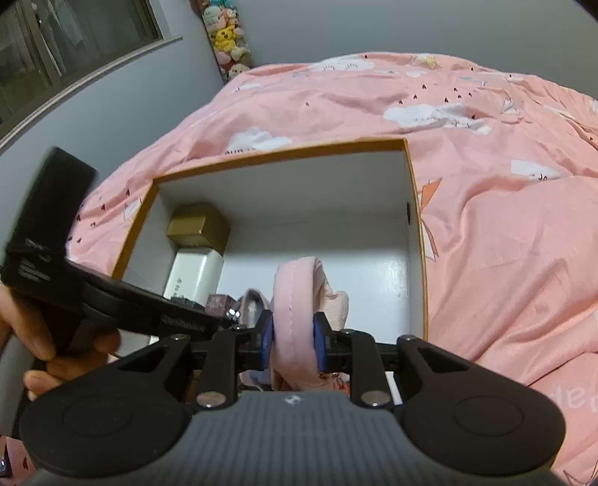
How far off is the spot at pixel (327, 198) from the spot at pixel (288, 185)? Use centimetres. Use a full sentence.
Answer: In the real scene, the spot at pixel (288, 185) and the spot at pixel (327, 198) are separated by 4.6 centimetres, point to point.
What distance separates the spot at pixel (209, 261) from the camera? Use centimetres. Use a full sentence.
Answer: In this image, the depth of the spot at pixel (209, 261) is roughly 33.8 centimetres.
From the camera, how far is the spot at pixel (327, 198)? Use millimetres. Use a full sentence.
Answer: The spot at pixel (327, 198) is at a depth of 305 millimetres.
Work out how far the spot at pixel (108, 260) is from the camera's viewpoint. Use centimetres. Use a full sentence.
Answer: The spot at pixel (108, 260) is at a depth of 31.1 centimetres.
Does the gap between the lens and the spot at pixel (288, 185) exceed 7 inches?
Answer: yep
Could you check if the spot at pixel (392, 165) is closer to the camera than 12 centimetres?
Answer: nope
